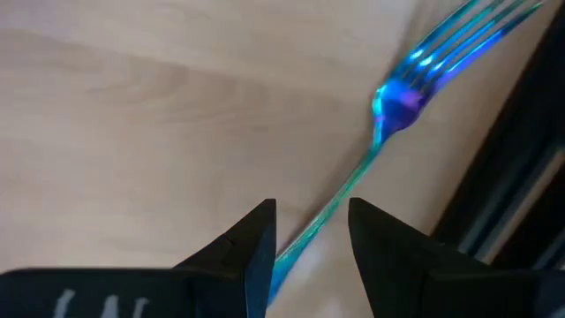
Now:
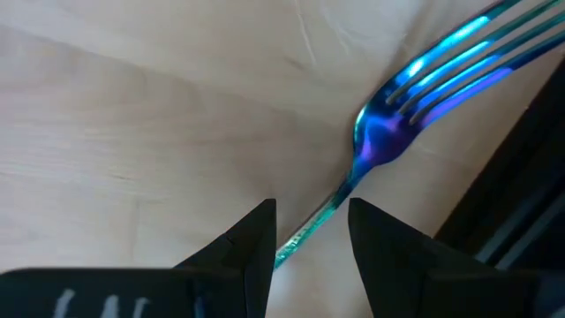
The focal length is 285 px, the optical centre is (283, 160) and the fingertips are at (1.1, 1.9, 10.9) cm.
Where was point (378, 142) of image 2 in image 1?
[394, 113]
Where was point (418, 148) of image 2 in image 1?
[428, 116]
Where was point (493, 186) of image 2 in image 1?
[493, 146]
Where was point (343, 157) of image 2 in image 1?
[366, 128]
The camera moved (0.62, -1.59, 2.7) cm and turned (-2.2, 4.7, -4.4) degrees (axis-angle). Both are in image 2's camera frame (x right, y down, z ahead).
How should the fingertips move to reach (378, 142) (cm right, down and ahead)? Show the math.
Same point in image 1: (394, 113)
Lens distortion: small
With the camera's turn undone = (394, 113) rotated by (2.2, -4.7, 4.4) degrees = (372, 111)
Parallax in y = 111 − 142 = -31 px
Pixels from centre = 111 − 160 = -49 px
Depth = (focal length × move down − pixels from centre × move ahead) ÷ parallax = (285 × (-1.59) − (-49) × 2.7) ÷ (-31) = (-453.15 − (-132.3)) ÷ (-31) = -320.85 ÷ (-31) = 10.4 cm
Right of the camera = (x − centre x) × depth ÷ focal length = (378 − 283) × 10.4 ÷ 285 = 3.5 cm
Down from the camera = (y − centre y) × depth ÷ focal length = (142 − 160) × 10.4 ÷ 285 = -0.7 cm
From the fingertips = (right, down, depth) − fingertips = (3.5, -0.7, 10.4) − (1.1, 1.9, 10.9) = (2.4, -2.6, -0.5) cm
Between the fingers? no
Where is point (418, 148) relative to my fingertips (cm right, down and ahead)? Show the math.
Same point in image 1: (428, 116)
Lens distortion: small
With the camera's turn undone = (428, 116) rotated by (2.2, -4.7, 4.4) degrees = (404, 117)
Parallax in y = 117 − 148 = -31 px
Pixels from centre = 117 − 160 = -43 px
Depth = (focal length × move down − pixels from centre × move ahead) ÷ parallax = (285 × (-1.59) − (-43) × 2.7) ÷ (-31) = (-453.15 − (-116.1)) ÷ (-31) = -337.05 ÷ (-31) = 10.9 cm
Right of the camera = (x − centre x) × depth ÷ focal length = (418 − 283) × 10.9 ÷ 285 = 5.2 cm
Down from the camera = (y − centre y) × depth ÷ focal length = (148 − 160) × 10.9 ÷ 285 = -0.5 cm
From the fingertips = (right, down, depth) − fingertips = (5.2, -0.5, 10.9) − (1.1, 1.9, 10.9) = (4.1, -2.4, 0.0) cm
Between the fingers? no
